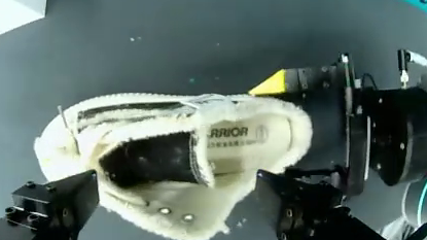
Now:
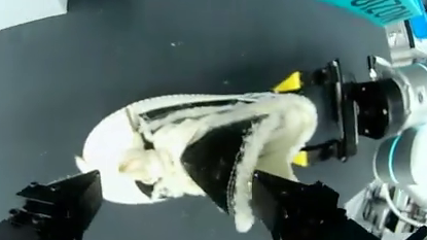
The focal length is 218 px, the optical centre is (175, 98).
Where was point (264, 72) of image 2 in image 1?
[248, 67]
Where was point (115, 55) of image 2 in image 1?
[78, 52]
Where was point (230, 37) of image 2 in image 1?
[202, 26]
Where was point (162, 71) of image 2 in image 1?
[118, 67]
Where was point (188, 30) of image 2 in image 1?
[151, 22]
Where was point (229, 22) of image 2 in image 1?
[203, 8]
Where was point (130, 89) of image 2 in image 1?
[88, 84]
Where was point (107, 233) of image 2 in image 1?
hidden
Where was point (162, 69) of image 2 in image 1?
[119, 65]
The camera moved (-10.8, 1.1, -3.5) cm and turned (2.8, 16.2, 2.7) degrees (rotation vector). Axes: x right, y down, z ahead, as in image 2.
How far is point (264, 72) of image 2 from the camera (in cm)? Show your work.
Match in image 1: (248, 67)
Lens distortion: too large to triangulate
Estimated depth ~ 27.1 cm
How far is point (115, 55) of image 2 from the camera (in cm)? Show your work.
Match in image 1: (78, 52)
Lens distortion: too large to triangulate
Estimated depth ~ 22.3 cm
